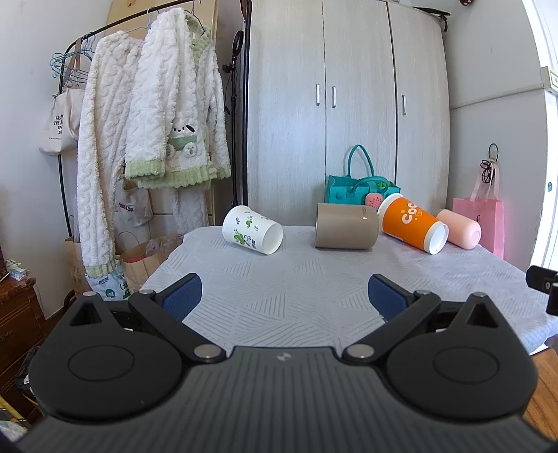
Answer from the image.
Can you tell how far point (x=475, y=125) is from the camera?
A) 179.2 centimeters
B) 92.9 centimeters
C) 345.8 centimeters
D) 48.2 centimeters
B
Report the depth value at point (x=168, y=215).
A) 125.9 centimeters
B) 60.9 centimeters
A
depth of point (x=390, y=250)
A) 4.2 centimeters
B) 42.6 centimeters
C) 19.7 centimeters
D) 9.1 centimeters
B
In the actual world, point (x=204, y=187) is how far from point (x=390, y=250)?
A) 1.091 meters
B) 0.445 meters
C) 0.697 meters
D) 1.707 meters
C
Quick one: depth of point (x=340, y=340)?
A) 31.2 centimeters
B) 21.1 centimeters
B
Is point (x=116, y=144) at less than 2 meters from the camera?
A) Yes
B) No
A
